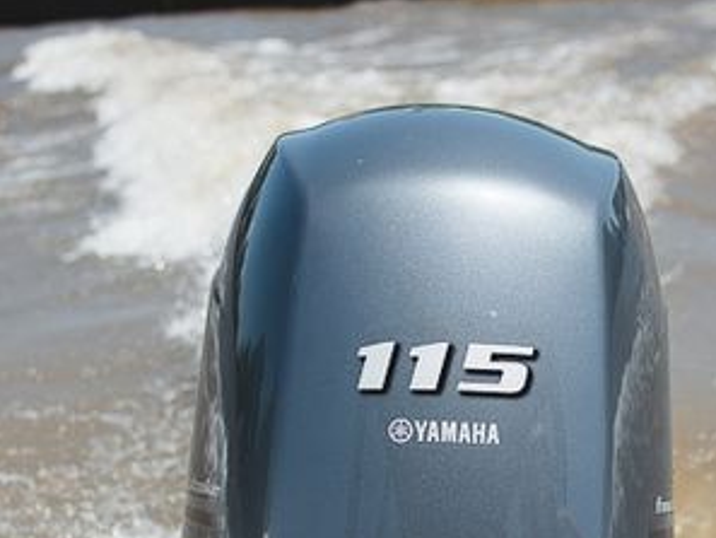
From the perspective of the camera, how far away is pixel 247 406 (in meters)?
1.98

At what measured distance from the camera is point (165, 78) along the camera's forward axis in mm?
11948

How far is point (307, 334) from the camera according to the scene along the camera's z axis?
1968mm

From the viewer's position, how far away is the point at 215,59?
531 inches

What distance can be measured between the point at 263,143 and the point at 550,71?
4.64 meters

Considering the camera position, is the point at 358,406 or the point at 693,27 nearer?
the point at 358,406

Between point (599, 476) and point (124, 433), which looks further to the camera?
point (124, 433)

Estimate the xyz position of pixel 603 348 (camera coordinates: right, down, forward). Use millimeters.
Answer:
(231, 75, 1975)

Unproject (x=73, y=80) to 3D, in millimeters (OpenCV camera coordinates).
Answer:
(-1857, -1225, 13896)

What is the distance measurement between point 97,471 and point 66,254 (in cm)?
261

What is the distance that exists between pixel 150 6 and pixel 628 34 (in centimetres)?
3567

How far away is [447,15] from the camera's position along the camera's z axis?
30.9 meters

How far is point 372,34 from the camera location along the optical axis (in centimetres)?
2416

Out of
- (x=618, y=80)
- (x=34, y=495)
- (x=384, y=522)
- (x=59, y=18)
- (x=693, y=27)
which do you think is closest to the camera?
(x=384, y=522)

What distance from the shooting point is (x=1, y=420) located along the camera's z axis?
15.9 feet

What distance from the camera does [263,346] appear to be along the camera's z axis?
78.3 inches

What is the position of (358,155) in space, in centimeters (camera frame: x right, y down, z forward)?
(0, -11, 208)

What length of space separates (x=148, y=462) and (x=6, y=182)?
4611 mm

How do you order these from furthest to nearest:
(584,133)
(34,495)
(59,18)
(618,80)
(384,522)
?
(59,18), (618,80), (584,133), (34,495), (384,522)

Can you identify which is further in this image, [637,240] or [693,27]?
[693,27]

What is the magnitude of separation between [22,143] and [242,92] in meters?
1.15

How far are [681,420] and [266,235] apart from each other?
8.66 ft

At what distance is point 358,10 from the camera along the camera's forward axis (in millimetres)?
42980
